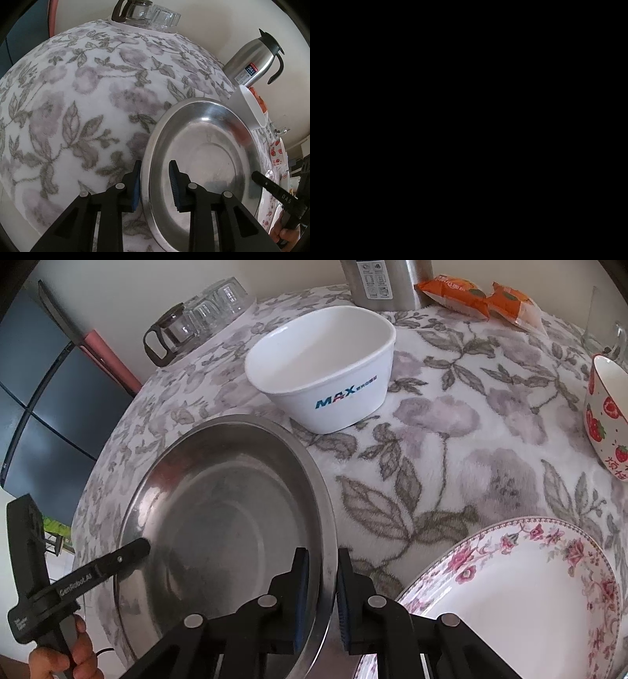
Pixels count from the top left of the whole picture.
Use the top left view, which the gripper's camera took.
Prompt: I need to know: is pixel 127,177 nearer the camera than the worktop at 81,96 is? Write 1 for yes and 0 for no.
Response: 1

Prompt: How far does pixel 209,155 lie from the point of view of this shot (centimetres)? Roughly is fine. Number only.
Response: 16

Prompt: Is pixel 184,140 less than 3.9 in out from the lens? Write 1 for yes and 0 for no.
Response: 0

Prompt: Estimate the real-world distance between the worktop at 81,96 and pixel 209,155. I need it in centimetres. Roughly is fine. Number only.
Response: 20

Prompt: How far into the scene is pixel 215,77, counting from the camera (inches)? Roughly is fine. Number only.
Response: 11

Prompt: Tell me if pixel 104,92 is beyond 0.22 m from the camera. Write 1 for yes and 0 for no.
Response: 0

